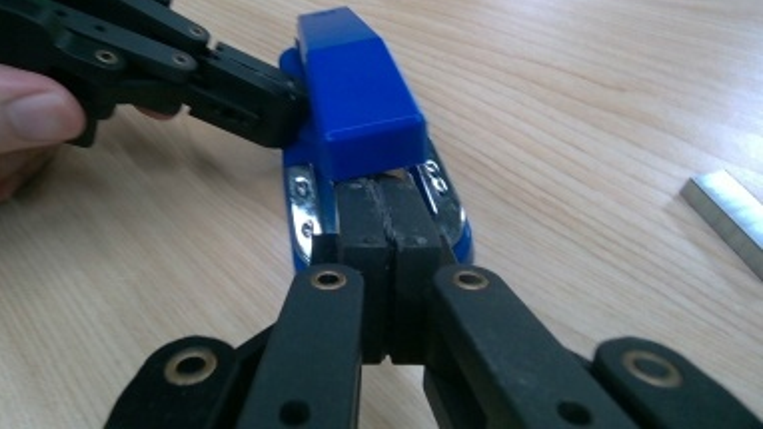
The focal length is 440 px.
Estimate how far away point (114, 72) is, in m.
0.117
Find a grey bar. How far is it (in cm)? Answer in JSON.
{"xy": [714, 194], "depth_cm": 13.7}
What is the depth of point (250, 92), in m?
0.143
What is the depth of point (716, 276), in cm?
12.8
